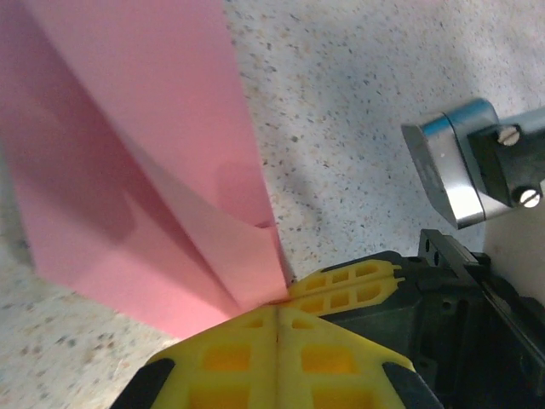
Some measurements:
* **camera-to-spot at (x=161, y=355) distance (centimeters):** 7
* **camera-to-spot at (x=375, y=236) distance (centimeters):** 20
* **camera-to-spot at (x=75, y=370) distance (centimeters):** 12
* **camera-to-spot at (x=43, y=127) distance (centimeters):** 11
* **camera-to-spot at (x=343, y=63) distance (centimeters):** 20
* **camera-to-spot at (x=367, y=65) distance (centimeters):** 21
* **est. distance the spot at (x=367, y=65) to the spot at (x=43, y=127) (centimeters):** 18
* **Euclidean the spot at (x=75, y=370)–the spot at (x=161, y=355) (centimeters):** 7
